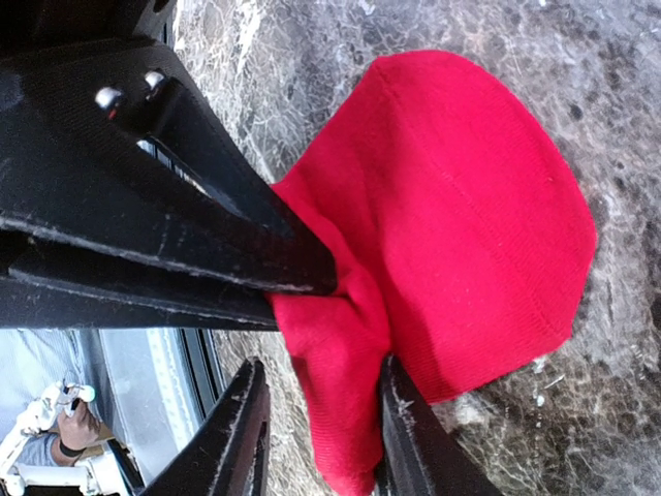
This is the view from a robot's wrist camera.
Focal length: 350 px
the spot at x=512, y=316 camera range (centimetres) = 6.2
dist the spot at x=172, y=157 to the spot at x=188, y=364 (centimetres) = 16.5
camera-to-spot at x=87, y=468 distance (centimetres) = 65.4
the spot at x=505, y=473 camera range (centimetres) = 6.6
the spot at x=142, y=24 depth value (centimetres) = 6.5
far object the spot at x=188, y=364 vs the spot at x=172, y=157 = spot at x=188, y=364
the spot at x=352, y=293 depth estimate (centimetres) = 8.1
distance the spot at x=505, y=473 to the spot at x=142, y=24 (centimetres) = 13.9
